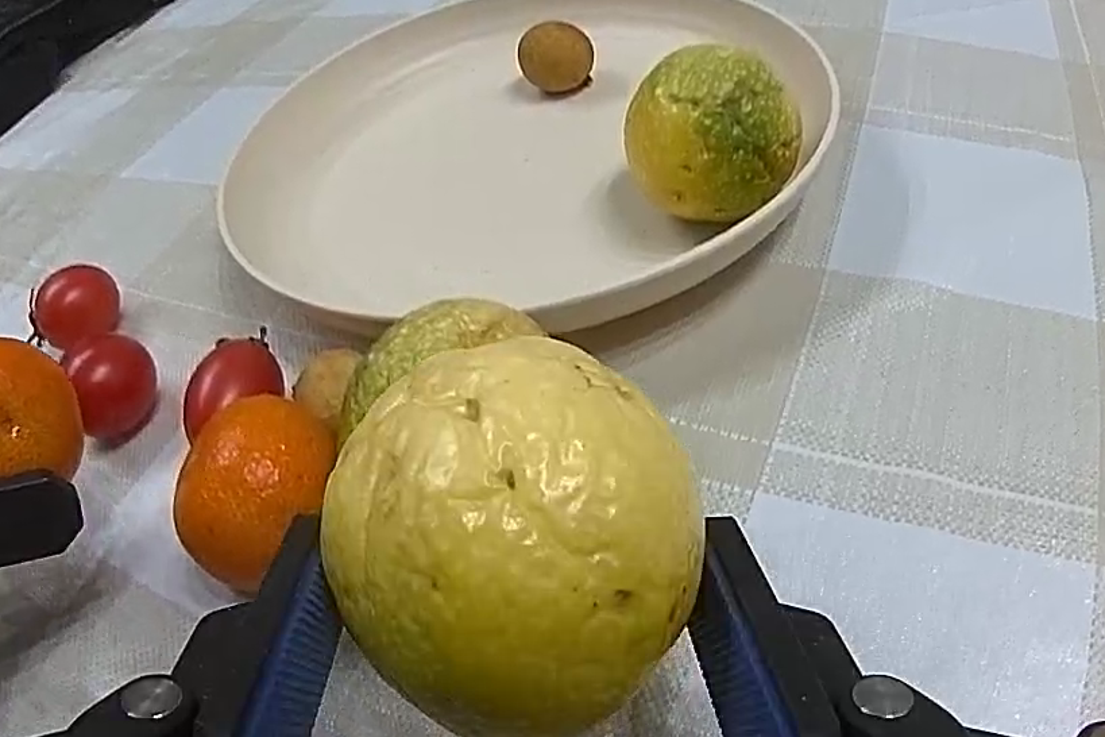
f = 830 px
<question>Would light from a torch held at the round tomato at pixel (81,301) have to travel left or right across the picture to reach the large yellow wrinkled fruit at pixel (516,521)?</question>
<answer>Right.</answer>
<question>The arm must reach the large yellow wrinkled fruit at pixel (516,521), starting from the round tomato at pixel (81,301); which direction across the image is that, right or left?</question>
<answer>Right.</answer>
